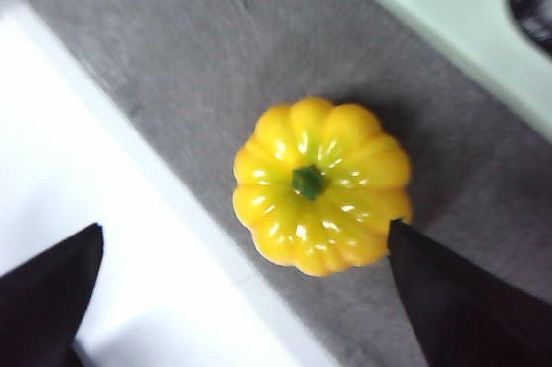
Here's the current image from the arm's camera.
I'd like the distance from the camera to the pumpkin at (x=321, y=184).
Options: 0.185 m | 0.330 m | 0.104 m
0.185 m
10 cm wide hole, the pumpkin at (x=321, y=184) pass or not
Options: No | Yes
Yes
